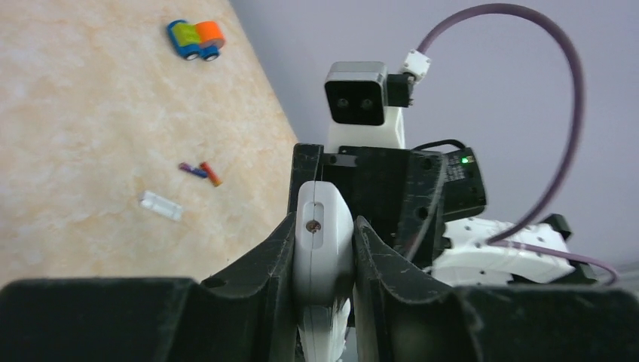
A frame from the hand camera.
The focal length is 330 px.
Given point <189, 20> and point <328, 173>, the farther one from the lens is point <189, 20>.
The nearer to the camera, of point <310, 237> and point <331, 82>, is point <310, 237>.
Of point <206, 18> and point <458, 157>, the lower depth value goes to point <458, 157>.
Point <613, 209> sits 653 millimetres from the camera.
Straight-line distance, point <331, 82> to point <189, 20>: 514 millimetres.
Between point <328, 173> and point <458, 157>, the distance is 124 millimetres.
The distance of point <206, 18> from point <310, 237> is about 684 millimetres.
